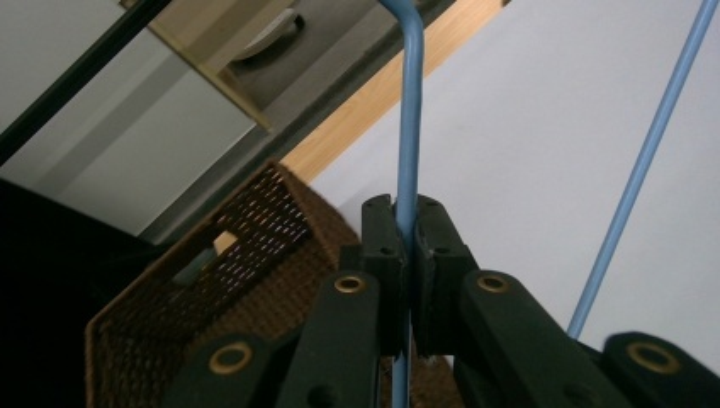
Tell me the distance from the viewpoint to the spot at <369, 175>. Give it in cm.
44.4 centimetres
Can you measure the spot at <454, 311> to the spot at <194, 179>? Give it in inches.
61.0 inches
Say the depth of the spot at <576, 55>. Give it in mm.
387 millimetres
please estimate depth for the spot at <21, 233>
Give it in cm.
104.9 centimetres
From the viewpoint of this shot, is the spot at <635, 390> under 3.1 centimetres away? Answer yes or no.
No
